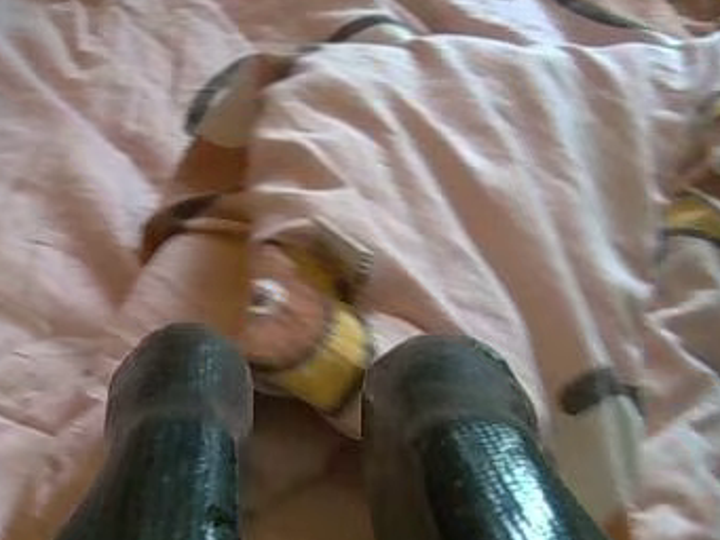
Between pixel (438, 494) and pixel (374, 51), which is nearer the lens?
Pixel (438, 494) is the nearer one.

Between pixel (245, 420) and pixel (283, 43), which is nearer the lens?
Pixel (245, 420) is the nearer one.

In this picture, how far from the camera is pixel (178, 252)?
31.2 cm.

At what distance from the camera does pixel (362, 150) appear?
Its depth is about 30.3 cm.

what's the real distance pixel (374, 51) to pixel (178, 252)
roughly 12.5 cm

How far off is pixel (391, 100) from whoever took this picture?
33.0 cm or so.

